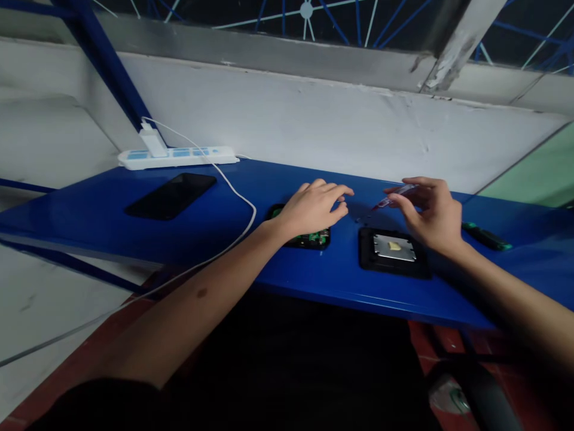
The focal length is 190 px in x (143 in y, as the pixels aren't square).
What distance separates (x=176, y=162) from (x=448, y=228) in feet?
1.81

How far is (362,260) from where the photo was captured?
0.27 m

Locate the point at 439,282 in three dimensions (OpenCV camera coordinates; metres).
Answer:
(0.215, 0.126, 0.240)

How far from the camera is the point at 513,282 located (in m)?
0.19

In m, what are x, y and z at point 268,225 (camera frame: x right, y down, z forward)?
(-0.023, 0.017, 0.256)

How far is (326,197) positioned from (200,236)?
214mm

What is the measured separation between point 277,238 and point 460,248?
23.5 cm

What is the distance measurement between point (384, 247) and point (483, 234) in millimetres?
210

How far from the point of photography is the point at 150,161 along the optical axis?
18.14 inches

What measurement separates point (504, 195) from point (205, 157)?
2.540ft

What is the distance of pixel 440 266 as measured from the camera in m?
0.25

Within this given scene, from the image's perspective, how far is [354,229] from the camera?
32.7 centimetres

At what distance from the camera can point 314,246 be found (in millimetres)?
288

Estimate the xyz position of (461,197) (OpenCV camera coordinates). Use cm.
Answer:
(49.9, -6.7, 47.3)

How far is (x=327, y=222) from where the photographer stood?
0.27 metres

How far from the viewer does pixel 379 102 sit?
340mm

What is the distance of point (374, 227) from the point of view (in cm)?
32.6
